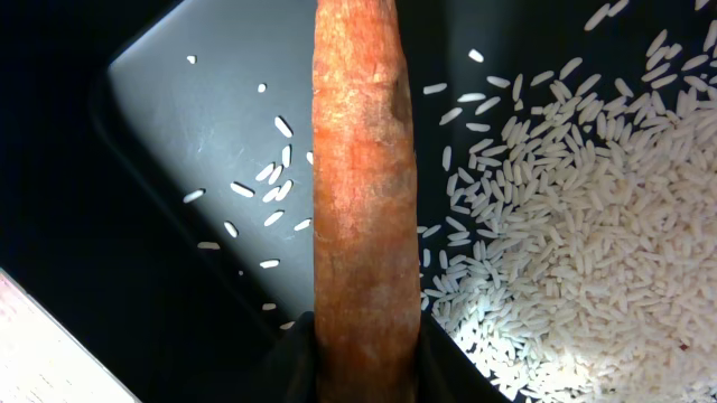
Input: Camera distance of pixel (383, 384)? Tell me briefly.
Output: Relative to the camera, pixel (383, 384) sits at a depth of 2.8 inches.
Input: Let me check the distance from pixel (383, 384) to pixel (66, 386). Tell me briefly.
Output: A straight line from pixel (383, 384) to pixel (66, 386) would be 5.6 inches long.
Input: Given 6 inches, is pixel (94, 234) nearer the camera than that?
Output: yes
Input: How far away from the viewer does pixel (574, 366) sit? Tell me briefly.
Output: The distance from the camera to pixel (574, 366) is 5.0 inches.
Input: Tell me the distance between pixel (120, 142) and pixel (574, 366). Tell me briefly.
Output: The real-world distance between pixel (120, 142) and pixel (574, 366) is approximately 6.5 inches.
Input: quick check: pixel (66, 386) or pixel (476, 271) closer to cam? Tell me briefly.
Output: Between pixel (66, 386) and pixel (476, 271), the one that comes first in depth is pixel (476, 271).
